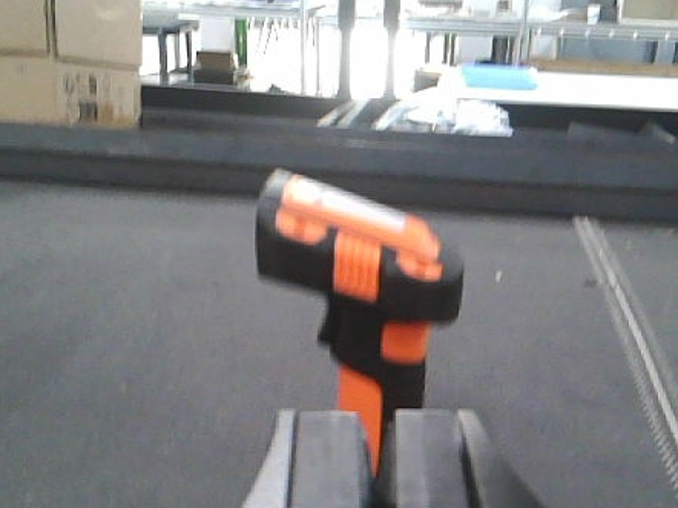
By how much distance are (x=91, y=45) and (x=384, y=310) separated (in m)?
0.961

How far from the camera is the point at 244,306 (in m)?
0.673

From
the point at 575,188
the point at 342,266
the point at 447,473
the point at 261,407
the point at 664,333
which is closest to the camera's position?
the point at 447,473

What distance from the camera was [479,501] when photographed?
0.094 m

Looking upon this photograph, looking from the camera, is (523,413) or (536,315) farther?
(536,315)

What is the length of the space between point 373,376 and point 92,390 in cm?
27.9

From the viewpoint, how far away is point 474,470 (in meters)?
0.099

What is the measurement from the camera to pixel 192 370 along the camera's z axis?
1.862 ft

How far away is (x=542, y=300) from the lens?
27.35 inches

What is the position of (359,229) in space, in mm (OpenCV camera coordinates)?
(8, -10, 307)

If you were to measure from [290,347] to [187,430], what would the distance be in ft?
0.424

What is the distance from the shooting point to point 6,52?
1065 mm

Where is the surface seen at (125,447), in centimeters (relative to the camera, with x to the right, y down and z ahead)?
(-13.2, 12.0, 47.7)

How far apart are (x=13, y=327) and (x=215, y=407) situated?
219mm

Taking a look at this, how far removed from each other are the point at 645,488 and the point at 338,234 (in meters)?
0.267

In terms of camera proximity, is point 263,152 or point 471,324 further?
point 263,152

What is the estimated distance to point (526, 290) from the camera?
0.717 meters

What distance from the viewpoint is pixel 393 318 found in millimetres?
318

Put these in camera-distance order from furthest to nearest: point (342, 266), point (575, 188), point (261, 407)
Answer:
point (575, 188) > point (261, 407) > point (342, 266)

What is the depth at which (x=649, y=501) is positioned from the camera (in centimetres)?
42.7

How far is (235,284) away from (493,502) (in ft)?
2.080

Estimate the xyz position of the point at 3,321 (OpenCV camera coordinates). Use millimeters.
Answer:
(-275, 56, 642)
